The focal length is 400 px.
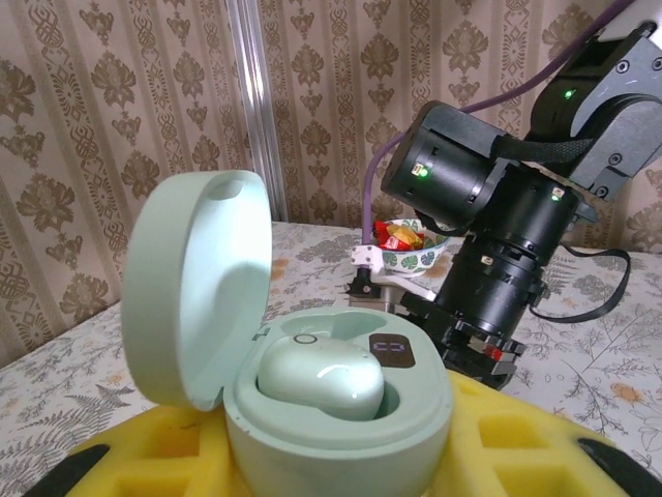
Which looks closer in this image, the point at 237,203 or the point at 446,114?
the point at 237,203

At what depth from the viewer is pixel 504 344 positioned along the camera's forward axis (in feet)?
0.81

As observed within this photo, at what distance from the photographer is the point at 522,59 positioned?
0.59m

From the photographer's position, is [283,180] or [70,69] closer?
[70,69]

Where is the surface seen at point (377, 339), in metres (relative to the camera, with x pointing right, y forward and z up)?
(0.009, 0.084, -0.019)

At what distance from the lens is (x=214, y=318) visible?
8.1 centimetres

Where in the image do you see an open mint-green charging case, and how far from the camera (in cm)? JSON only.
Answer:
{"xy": [331, 448], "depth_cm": 5.3}

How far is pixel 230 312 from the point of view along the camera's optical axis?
88 mm

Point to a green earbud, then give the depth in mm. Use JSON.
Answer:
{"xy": [321, 379], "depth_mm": 61}

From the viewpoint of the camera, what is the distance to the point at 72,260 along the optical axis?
20.92 inches

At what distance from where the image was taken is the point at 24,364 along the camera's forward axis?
0.46 metres

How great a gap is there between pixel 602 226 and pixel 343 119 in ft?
1.54

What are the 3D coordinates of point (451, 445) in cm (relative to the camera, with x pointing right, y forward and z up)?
(1.8, 6.0, -3.0)

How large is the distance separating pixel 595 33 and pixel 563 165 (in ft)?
0.30

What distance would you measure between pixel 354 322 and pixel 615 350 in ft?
1.33

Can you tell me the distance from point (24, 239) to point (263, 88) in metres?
0.49

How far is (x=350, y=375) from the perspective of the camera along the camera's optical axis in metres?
0.06

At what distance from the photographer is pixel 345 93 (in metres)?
0.73

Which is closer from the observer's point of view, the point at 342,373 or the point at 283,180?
the point at 342,373
